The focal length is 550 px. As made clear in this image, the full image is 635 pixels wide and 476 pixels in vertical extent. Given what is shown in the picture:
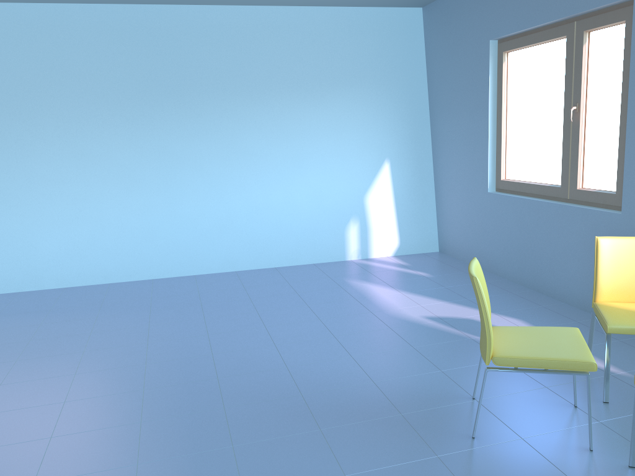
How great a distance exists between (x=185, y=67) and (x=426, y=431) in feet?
13.1

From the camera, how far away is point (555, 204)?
156 inches

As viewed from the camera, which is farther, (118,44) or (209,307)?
(118,44)

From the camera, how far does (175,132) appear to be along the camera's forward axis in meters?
5.07

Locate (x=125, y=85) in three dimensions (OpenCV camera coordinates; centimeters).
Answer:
(-172, -137, 494)

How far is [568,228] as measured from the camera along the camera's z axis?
386cm

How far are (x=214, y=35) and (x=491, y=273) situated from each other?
3343 mm

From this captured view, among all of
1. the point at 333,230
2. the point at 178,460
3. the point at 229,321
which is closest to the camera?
the point at 178,460

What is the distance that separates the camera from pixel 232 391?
9.34 feet

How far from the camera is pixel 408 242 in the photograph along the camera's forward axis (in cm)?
570

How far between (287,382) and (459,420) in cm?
92

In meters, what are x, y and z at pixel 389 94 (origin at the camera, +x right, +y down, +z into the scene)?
(0.73, -1.46, 5.59)

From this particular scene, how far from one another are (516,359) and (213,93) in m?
3.89

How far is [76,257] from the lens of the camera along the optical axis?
504 centimetres

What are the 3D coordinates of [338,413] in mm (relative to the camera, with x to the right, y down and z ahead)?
(97, 822, 2571)

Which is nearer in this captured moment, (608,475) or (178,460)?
(608,475)

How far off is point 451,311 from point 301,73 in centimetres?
279

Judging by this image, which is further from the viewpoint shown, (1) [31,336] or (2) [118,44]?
(2) [118,44]

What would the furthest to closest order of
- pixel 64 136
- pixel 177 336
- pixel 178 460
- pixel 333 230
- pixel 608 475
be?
pixel 333 230
pixel 64 136
pixel 177 336
pixel 178 460
pixel 608 475

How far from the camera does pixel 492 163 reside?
4.76 meters

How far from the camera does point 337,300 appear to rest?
4278mm

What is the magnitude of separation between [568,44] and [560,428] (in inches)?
104

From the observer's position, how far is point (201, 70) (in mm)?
5107
